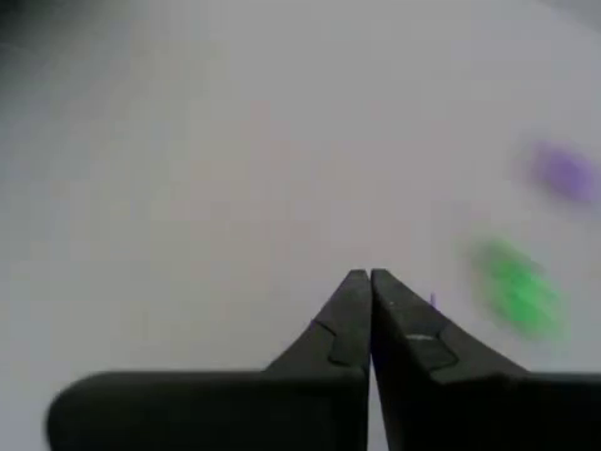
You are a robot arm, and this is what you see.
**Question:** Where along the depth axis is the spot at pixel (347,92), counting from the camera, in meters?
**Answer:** Roughly 0.194 meters from the viewpoint.

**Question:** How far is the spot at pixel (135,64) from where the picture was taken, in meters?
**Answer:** That's 0.212 meters.

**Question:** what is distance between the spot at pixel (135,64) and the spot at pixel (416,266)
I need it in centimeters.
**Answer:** Just about 17.1 centimeters.

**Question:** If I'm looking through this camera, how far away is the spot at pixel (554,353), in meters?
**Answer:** The spot at pixel (554,353) sits about 0.145 meters away.

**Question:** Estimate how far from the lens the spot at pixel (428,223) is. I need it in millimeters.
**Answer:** 168 millimeters or so.

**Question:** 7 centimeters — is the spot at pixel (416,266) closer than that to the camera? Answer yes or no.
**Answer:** no

